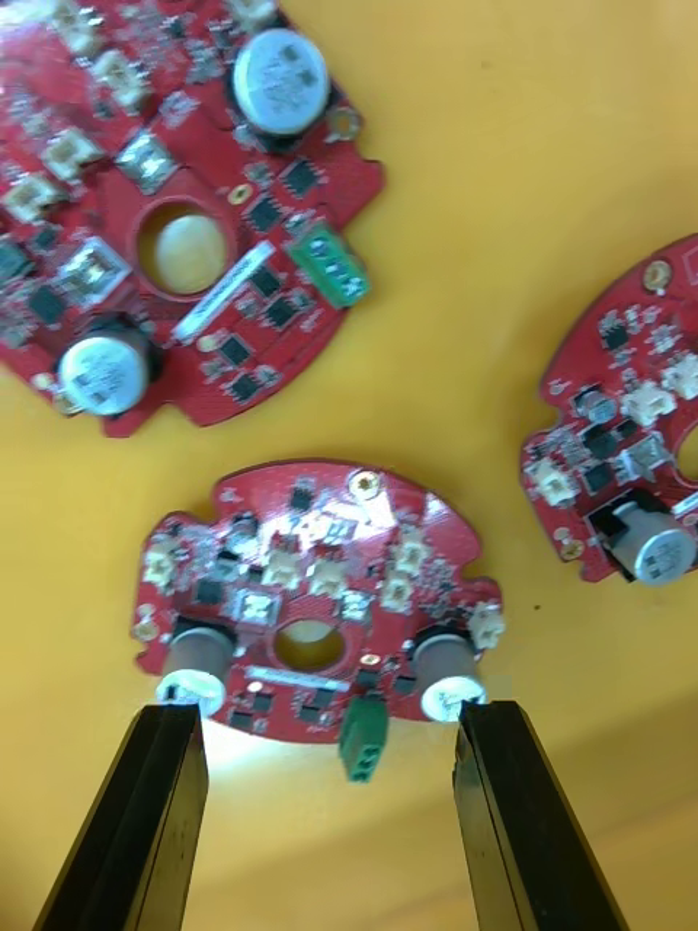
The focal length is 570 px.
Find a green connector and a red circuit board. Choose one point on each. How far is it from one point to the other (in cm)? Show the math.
Green connector: at (364, 729), depth ≈ 15.0 cm
Red circuit board: at (359, 521), depth ≈ 13.5 cm
Gap in the image plane ≈ 5.7 cm
Depth gap = 15.0 - 13.5 = 1.5 cm
Distance = √(gap in the image plane² + depth gap²) = √(5.7² + 1.5²) = 5.9 cm
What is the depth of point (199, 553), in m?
0.137
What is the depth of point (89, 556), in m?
0.146
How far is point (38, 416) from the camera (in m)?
0.134
